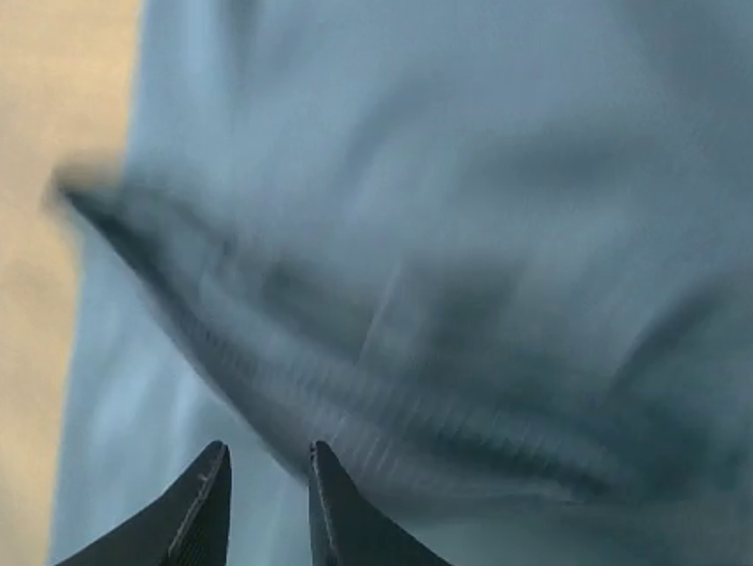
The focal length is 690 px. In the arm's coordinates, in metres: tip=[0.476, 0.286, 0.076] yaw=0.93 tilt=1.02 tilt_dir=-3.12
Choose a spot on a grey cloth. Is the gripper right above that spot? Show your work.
Grey cloth: at (483, 215)
Spot straight below the gripper: (401, 419)
Offset right in the picture ≈ 0.021 m
Offset up in the picture ≈ 0.052 m
Picture right, in the arm's axes = (cos(yaw), sin(yaw)) = (cos(0.93), sin(0.93)) = (0.598, 0.802)
Picture up, in the arm's axes = (-sin(yaw), cos(yaw)) = (-0.802, 0.598)
Move = offset right × picture right + offset up × picture up = 0.021 × (0.598, 0.802) + 0.052 × (-0.802, 0.598) = (-0.029, 0.048) m
Target = tip + move = (0.476, 0.286) + (-0.029, 0.048) = (0.447, 0.334) m
Distance to move = √((-0.029)² + 0.048²) = 0.056 m
Lined up (within 0.02 m)? 0.056 ≥ 0.02, so no
